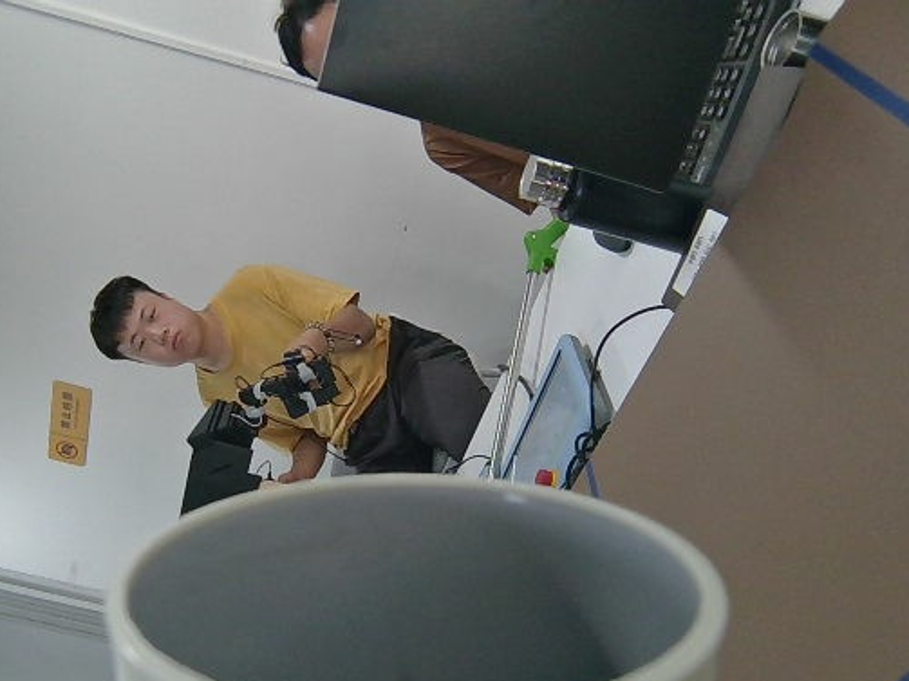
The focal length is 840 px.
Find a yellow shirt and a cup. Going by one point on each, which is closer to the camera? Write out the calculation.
Yellow shirt: pixel (268, 322), depth ≈ 210.2 cm
Cup: pixel (414, 615), depth ≈ 15.6 cm
Depths: 15.6 < 210.2
Closer: cup
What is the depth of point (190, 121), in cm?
262.8
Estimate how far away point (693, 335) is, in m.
0.691
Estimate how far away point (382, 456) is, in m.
2.102
